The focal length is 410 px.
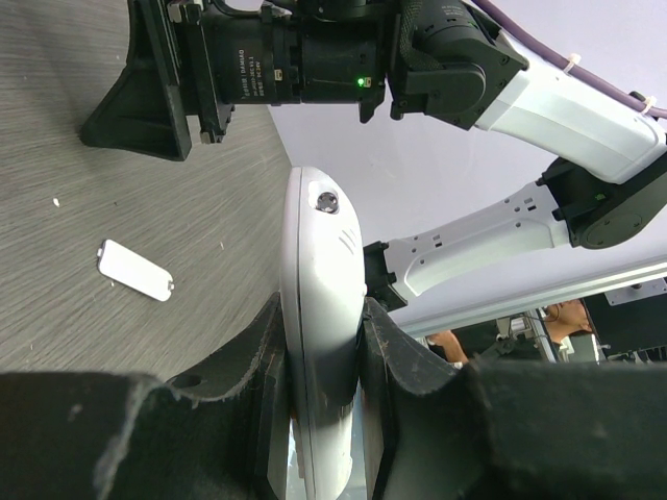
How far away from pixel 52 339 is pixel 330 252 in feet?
0.692

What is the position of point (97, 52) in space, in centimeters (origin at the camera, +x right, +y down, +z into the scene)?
(-19.4, -16.3, 33.1)

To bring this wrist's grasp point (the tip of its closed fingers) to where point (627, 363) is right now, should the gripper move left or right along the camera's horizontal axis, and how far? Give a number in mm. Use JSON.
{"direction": "right", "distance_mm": 29}

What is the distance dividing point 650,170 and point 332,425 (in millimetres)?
386

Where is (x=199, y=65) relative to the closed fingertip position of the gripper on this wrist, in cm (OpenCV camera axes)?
(-7.9, -13.3, 9.9)

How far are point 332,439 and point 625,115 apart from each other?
0.357m

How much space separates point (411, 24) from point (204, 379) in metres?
0.242

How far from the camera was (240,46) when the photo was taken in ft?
0.833

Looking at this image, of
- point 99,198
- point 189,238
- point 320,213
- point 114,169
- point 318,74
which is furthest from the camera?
point 189,238

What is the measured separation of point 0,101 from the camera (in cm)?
23.8

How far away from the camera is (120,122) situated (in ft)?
0.910

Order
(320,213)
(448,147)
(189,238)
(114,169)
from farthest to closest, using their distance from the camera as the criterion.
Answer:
(448,147) > (189,238) > (114,169) > (320,213)

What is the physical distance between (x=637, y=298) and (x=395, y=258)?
2.436 ft

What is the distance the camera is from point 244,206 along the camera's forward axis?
19.92 inches

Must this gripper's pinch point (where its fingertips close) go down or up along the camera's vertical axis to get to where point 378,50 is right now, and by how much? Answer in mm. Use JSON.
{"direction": "up", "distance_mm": 145}

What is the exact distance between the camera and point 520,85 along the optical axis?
280 mm

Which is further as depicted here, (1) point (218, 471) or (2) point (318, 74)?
(2) point (318, 74)

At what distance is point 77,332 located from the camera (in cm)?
24.0

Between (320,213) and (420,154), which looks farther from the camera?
(420,154)

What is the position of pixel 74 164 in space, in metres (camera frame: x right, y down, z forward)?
(-0.177, -0.060, 0.275)

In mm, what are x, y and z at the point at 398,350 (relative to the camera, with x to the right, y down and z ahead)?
(14, 22, 90)

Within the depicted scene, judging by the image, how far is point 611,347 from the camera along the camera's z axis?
90.6 centimetres

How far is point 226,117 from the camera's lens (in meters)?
0.295

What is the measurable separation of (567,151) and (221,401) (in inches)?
14.65

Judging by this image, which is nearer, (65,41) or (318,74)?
(318,74)

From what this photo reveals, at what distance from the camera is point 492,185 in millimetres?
753

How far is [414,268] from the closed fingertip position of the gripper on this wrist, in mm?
336
